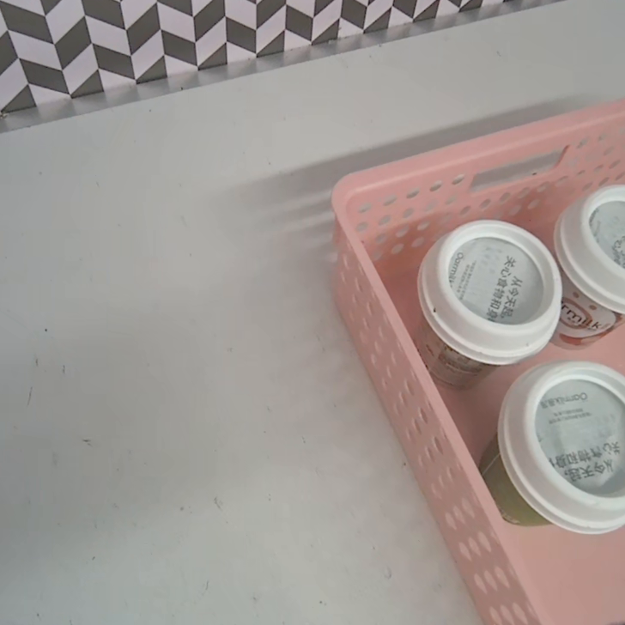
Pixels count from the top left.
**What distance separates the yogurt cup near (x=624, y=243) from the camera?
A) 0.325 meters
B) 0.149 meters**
A

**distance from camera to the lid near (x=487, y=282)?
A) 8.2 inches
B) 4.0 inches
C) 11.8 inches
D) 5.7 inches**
C

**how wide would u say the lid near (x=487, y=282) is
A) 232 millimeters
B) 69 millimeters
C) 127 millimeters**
B

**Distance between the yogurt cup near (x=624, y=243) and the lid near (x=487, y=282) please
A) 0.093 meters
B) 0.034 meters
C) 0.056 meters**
A

